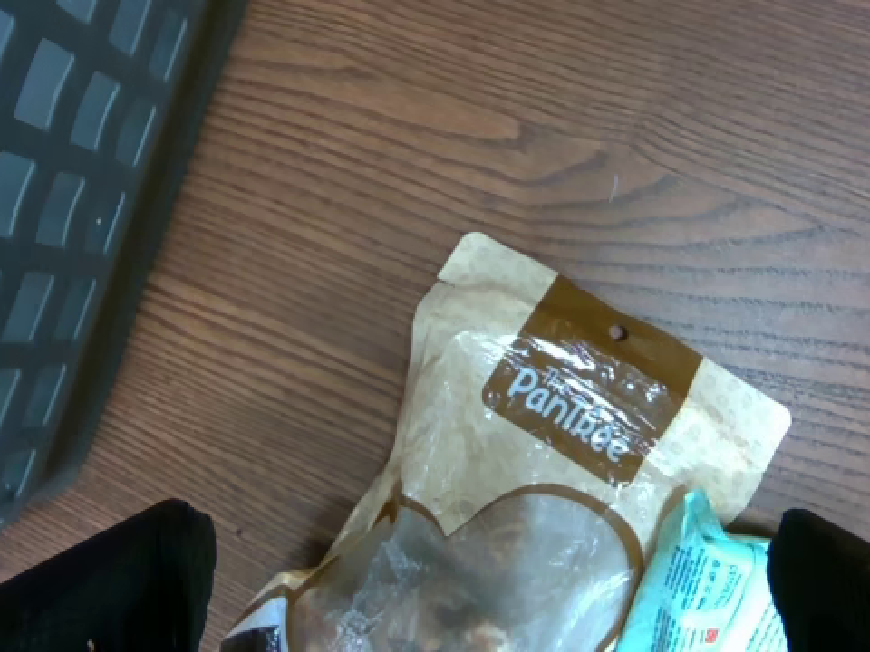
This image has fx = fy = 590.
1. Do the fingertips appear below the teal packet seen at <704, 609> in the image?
No.
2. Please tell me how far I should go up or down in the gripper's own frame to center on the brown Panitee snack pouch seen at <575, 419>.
Down 6.2 centimetres.
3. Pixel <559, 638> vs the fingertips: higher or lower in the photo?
Lower.
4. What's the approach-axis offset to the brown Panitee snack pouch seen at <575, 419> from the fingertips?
12.2 centimetres.
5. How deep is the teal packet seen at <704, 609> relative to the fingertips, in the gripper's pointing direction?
7.4 centimetres.
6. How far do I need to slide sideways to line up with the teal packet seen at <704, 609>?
Right 8.0 centimetres.
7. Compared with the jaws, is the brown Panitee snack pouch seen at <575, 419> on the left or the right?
Right.
